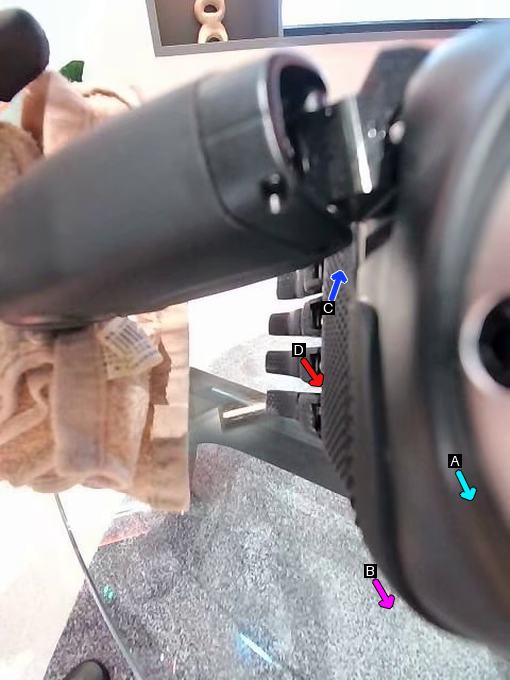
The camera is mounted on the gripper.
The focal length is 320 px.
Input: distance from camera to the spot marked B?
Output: 47.5 cm
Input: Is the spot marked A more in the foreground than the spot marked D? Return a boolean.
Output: True
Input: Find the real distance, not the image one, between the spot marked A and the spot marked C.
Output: 4.6 cm
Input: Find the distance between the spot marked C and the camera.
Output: 7.1 cm
